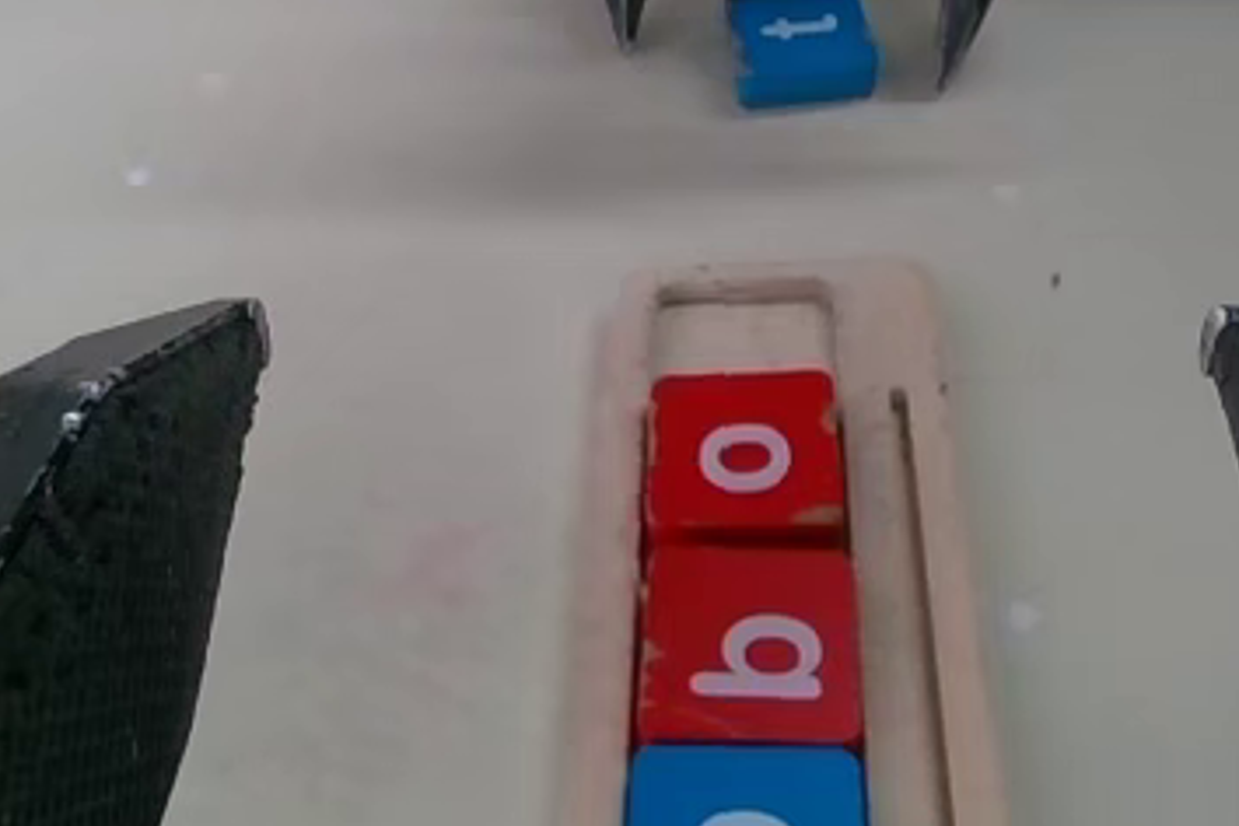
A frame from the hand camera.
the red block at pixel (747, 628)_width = 3 cm.
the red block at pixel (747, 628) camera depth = 20 cm.
